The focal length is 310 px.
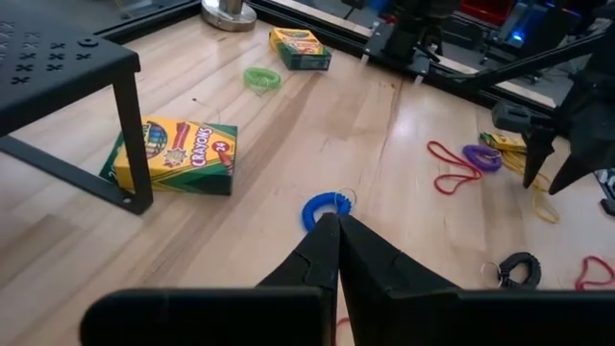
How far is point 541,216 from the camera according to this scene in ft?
1.239

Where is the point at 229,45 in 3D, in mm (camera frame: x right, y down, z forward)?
(-132, -212, 505)

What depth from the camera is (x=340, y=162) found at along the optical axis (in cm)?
36.2

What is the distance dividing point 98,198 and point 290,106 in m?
0.249

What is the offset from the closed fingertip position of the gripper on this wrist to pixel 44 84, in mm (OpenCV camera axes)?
(-129, -60, 28)

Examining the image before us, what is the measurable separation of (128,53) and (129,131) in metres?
0.049

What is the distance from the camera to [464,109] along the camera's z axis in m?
0.542

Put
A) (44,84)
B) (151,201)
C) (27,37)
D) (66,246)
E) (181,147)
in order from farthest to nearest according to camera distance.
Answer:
(181,147), (151,201), (66,246), (27,37), (44,84)

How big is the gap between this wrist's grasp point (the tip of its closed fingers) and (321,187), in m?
0.217

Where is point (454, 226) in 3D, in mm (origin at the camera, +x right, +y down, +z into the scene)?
(154, 54, 331)

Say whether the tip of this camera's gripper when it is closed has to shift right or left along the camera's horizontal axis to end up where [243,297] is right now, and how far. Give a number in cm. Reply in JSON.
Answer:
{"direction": "left", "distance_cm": 1.8}

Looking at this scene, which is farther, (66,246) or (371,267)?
(66,246)

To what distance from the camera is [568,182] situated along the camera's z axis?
38.3 cm

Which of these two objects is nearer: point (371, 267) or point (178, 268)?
point (371, 267)

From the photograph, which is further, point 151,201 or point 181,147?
point 181,147

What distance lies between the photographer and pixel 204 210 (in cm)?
27.4

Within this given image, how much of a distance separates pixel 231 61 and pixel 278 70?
0.237ft

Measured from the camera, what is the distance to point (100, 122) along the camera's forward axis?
319mm

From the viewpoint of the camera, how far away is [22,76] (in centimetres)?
13.7

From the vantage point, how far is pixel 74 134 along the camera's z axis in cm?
29.9

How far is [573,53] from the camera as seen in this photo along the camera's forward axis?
0.475m

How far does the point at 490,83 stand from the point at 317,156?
0.394 metres

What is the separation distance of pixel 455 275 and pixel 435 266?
0.020 m

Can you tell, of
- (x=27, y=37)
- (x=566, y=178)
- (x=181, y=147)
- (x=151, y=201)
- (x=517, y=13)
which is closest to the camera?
(x=27, y=37)

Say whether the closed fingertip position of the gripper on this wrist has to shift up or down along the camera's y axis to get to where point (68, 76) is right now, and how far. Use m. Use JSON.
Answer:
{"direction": "up", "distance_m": 0.066}

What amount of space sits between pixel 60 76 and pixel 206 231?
0.496ft

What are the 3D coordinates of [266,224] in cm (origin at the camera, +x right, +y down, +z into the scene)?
(-3.9, 4.3, 27.8)
